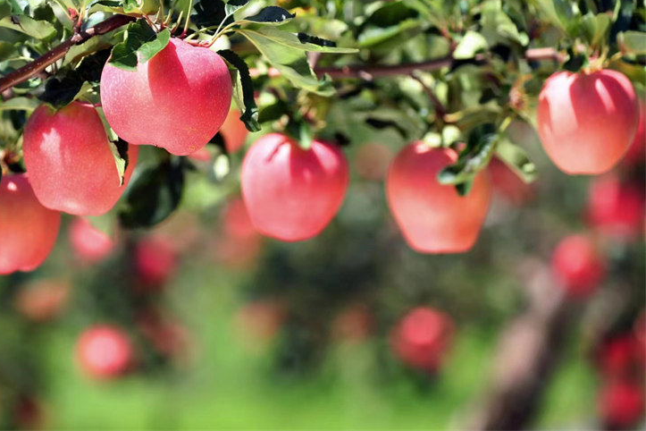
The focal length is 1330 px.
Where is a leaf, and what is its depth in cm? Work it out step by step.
Location: (244, 90)
Endpoints: (231, 51), (256, 130)
Span in the image = √((256 − 231)² + (130 − 51)²) = 83 px
True span ≈ 5.5 cm
Distance = focal length × true span / span in the image = 1330 × 5.5 / 83 = 88.1 cm
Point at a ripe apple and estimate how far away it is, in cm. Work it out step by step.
Location: (169, 98)
Endpoints: (103, 109), (230, 87)
Span in the image = √((230 − 103)² + (109 − 87)²) = 129 px
True span ≈ 8.2 cm
Distance = focal length × true span / span in the image = 1330 × 8.2 / 129 = 84.5 cm
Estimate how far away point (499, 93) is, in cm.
104.8
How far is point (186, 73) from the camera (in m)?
0.831
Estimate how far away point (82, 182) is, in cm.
90.1
